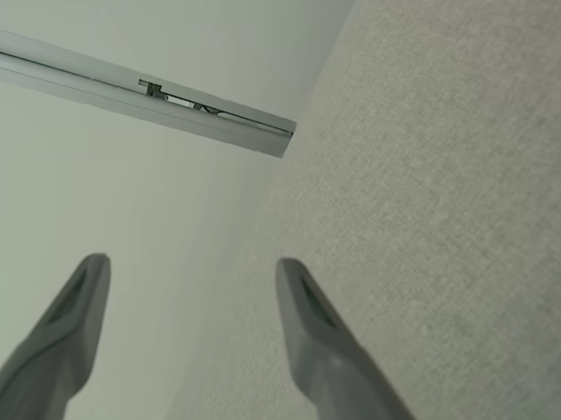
Compute the depth of point (x=5, y=74) in camera coordinates. (Unit: centimeters) Roughly is fine. Use a full sentence. From the lens, point (x=5, y=74) is about 57 cm away.
How far does the camera sit from point (x=375, y=2)? (Unit: centimeters) Roughly is fine. Use a full sentence. The camera is separated from point (x=375, y=2) by 33 cm.
What's the as-the-crow-flies distance from point (x=392, y=250) to point (x=57, y=197)? (Unit: centimeters) Roughly is fine. Use a full sentence. In the real scene, point (x=392, y=250) and point (x=57, y=197) are separated by 63 cm, point to point.
